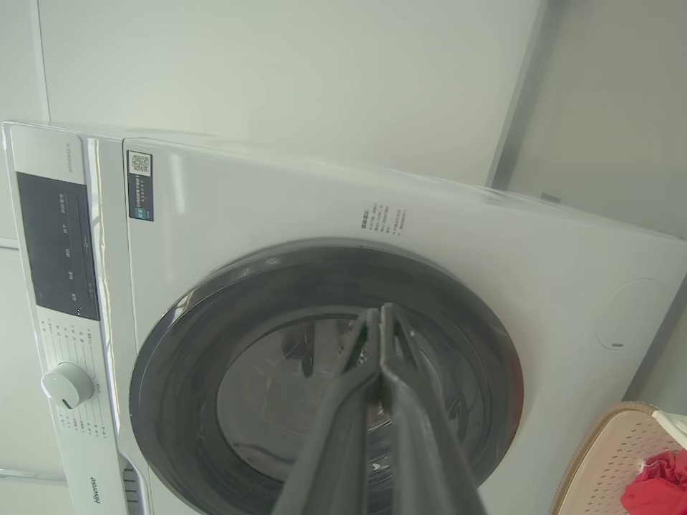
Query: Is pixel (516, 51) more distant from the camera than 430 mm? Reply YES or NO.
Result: YES
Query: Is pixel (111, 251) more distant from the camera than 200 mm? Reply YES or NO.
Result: YES
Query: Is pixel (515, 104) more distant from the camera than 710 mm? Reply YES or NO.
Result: YES
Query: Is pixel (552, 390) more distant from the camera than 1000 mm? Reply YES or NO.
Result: NO
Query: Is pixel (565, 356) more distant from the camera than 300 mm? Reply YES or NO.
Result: YES
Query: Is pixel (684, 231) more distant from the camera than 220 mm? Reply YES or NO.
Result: YES
